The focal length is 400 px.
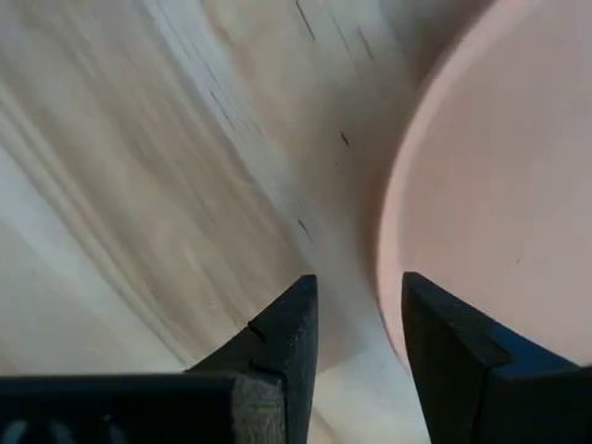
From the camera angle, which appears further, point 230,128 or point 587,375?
point 230,128

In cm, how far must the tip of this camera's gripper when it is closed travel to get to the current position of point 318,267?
4.1

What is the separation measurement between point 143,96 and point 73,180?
0.036 meters

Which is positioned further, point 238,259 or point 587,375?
point 238,259

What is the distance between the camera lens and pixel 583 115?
130mm

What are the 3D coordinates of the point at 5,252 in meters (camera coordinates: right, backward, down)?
(-0.097, -0.140, 0.010)

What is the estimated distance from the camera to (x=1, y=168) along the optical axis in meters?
0.130

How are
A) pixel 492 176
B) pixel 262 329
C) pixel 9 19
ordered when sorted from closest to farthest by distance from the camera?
pixel 262 329 → pixel 9 19 → pixel 492 176

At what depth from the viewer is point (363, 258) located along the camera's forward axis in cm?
14.7

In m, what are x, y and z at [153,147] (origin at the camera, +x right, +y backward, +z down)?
(-0.045, -0.130, -0.024)

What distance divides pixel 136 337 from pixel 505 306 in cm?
14.5

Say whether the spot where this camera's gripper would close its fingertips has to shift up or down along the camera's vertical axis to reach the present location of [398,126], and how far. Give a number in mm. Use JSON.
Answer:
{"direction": "up", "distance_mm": 50}

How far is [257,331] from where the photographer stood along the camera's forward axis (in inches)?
2.86

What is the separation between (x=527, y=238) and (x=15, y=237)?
18.1cm

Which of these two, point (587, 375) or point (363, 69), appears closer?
point (587, 375)

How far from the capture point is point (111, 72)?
121 mm

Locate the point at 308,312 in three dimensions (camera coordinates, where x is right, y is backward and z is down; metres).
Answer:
(0.003, -0.082, 0.018)

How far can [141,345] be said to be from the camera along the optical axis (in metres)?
0.156

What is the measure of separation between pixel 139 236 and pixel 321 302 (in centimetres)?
6.9

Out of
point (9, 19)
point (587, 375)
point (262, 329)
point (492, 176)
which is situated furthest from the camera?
point (492, 176)

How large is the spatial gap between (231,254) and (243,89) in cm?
5.6

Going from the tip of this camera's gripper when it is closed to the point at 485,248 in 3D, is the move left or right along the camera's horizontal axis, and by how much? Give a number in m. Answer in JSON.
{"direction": "right", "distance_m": 0.054}

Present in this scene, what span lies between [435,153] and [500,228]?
0.131ft

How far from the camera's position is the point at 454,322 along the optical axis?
7.4 cm

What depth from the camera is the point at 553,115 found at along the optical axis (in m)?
0.130

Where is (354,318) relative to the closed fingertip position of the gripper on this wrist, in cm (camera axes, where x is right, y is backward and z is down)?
(0.5, -4.8, 1.9)

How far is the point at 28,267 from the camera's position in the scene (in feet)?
0.468
